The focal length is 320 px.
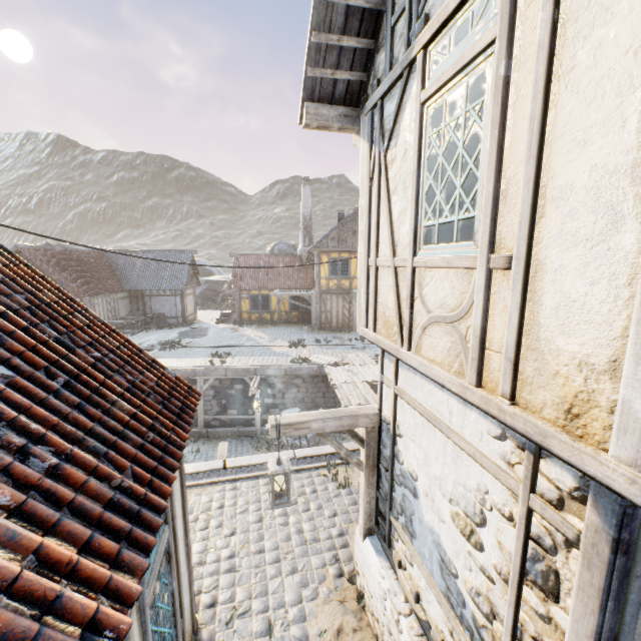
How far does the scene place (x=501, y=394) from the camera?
6.86 ft

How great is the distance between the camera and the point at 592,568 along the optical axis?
1.76 meters

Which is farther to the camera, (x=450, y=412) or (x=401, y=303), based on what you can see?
(x=401, y=303)

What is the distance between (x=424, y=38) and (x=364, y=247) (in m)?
2.16

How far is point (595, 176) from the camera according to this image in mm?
1523

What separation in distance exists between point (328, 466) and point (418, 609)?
14.4ft

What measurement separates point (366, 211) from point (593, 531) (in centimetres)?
368

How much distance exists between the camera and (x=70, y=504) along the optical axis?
2.13 m

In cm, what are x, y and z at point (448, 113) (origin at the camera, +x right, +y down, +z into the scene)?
(102, -165, 256)

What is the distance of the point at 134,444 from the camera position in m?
3.06

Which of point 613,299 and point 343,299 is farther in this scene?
point 343,299

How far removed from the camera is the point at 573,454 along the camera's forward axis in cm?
163

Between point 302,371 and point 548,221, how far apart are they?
14.4 metres

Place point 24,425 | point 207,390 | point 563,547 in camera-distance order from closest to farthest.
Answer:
point 563,547 → point 24,425 → point 207,390

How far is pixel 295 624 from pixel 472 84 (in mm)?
6543

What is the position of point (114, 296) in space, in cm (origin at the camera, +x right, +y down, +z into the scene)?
(-1500, -172, 2336)

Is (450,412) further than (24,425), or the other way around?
(450,412)

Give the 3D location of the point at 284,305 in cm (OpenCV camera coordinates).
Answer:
(-298, -122, 2683)

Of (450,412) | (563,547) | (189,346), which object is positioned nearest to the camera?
(563,547)

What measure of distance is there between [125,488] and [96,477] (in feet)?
0.76

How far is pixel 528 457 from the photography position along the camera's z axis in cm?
214

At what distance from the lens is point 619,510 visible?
162cm

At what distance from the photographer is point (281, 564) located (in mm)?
5430
